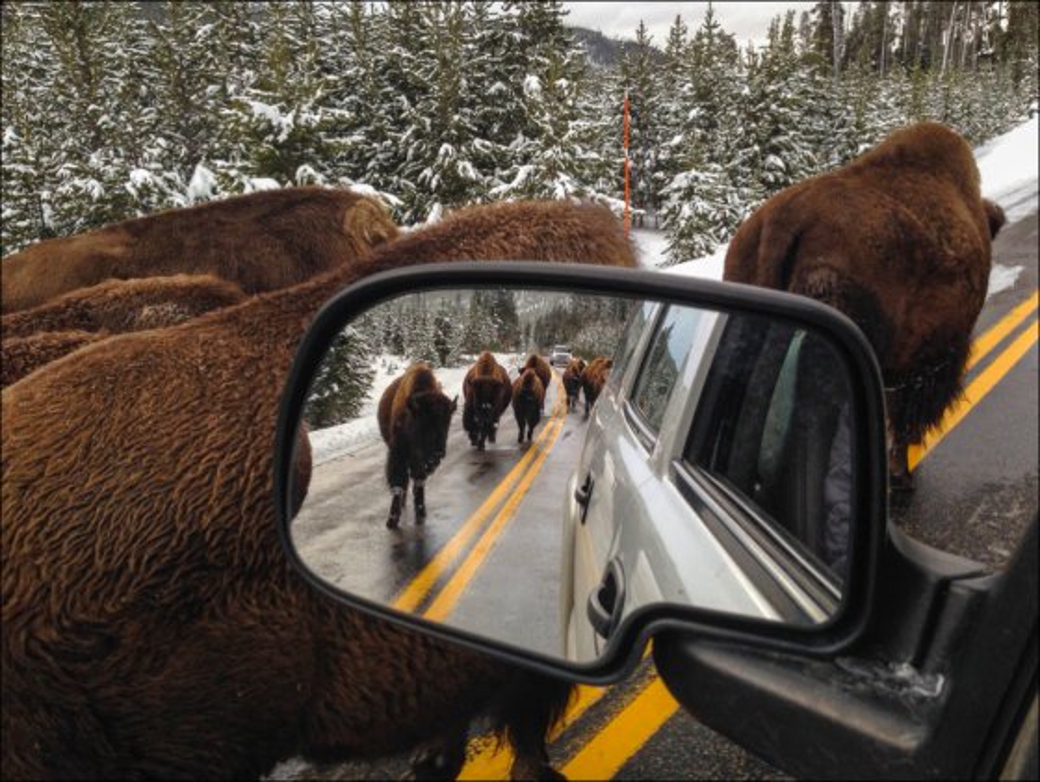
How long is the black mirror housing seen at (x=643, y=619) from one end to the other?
229 mm
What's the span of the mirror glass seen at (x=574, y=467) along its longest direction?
231 mm
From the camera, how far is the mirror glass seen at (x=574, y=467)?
339 mm
